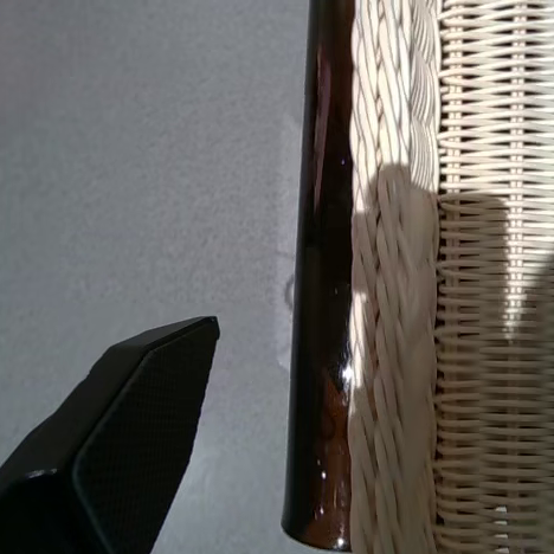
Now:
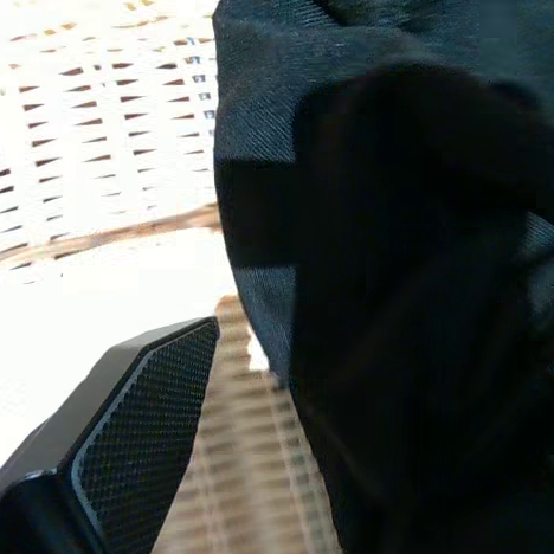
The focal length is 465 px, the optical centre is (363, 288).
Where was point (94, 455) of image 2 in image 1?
on the gripper
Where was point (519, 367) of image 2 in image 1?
out of view
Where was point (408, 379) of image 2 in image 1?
out of view
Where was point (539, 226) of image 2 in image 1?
out of view
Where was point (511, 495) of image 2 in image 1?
out of view
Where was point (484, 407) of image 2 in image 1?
out of view
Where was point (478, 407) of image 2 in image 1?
out of view
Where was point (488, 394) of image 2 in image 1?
out of view
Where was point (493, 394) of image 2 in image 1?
out of view
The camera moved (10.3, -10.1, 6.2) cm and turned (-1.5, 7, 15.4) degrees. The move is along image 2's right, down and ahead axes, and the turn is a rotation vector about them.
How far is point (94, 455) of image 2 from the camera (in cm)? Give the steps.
Same point in image 1: it moves with the camera, so can't triangulate
Depth ≈ 6.2 cm
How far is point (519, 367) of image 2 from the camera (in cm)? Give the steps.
Same point in image 1: out of view, so can't triangulate
Depth ≈ 10.3 cm
